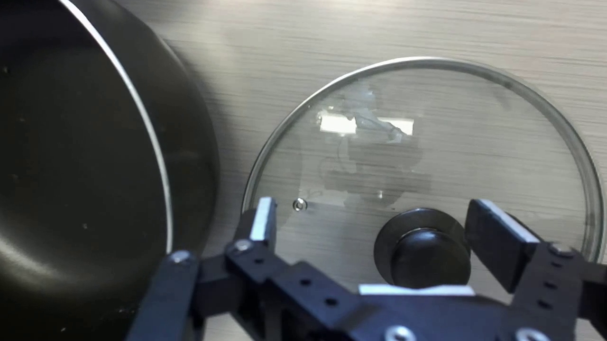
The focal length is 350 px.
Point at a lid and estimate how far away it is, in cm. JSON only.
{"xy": [427, 131], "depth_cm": 24.0}
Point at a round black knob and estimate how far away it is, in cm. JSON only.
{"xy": [430, 257], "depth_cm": 19.6}
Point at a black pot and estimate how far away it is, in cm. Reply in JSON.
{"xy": [110, 162], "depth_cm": 26.8}
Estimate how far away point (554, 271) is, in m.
0.097
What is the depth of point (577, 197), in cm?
24.1
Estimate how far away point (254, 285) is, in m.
0.100
